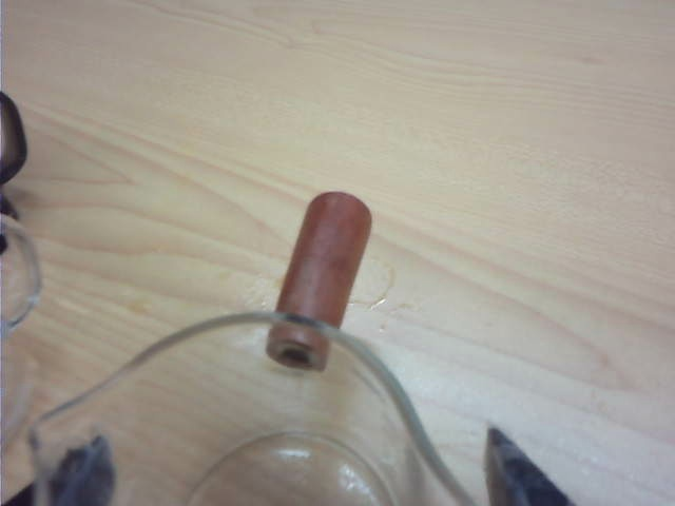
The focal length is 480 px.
Input: Give the pixel coordinates of a short reddish-brown cylindrical handle.
Output: x=320, y=277
